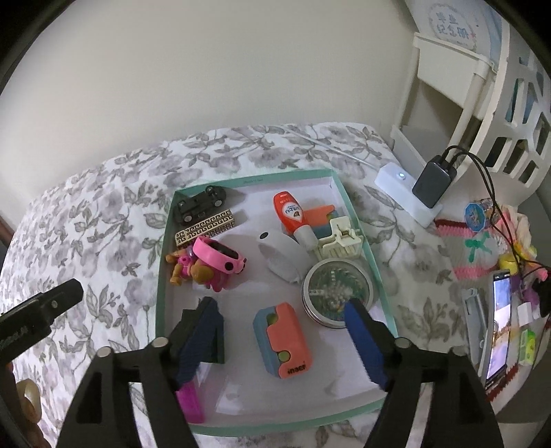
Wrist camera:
How far is the orange-blue block at (284, 339) from me, looking through this camera?
1) 30.1 centimeters
2) 17.4 centimeters
3) 52.3 centimeters
2) 17.4 centimeters
in the picture how much farther away the shallow teal-rimmed tray at (167, 241) is than the round tin at (338, 289)
1) 3.4 centimeters
2) 1.1 centimeters
3) 0.6 centimeters
4) 2.0 centimeters
1) 3.4 centimeters
distance from the patterned bar at (207, 227) to the pink watch at (217, 257)?
1) 2.2 centimeters
2) 7.0 centimeters
3) 3.9 centimeters
2) 7.0 centimeters
Of the white charger block at (406, 192) and the orange bottle at (291, 215), which has the smaller depth?
1) the white charger block
2) the orange bottle
2) the orange bottle
Tell me the distance between the orange-blue block at (284, 339) and the dark power bank at (432, 184).
1) 39.2 centimeters
2) 26.1 centimeters
2) 26.1 centimeters
Distance of the black toy car at (200, 203) from the lens?
1) 25.5 centimeters
2) 54.5 centimeters
1) 25.5 centimeters
Which of these two is further from the camera: the surface at (199, 380), the dark power bank at (432, 184)?
1) the dark power bank at (432, 184)
2) the surface at (199, 380)
1) the dark power bank at (432, 184)
Is it the surface at (142, 195) or the pink watch at (217, 257) that's farther from the camera?
1) the pink watch at (217, 257)
2) the surface at (142, 195)
2) the surface at (142, 195)
